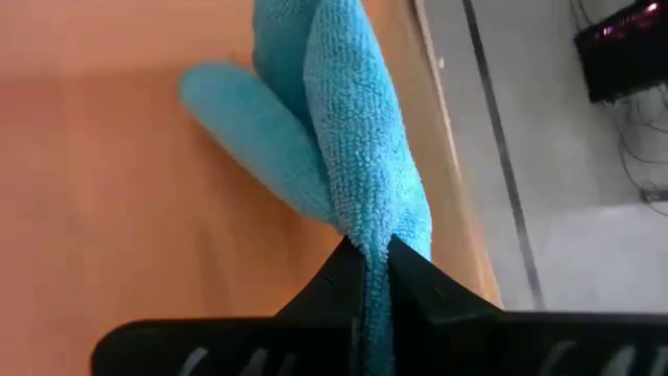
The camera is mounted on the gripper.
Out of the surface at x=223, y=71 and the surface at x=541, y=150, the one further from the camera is the surface at x=541, y=150.
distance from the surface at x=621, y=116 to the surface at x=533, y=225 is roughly 1.38 m
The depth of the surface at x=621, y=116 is 2.40 m.
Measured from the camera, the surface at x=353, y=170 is 0.10 m away.
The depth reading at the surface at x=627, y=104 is 2.44 m.
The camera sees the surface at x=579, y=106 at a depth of 2.17 m.
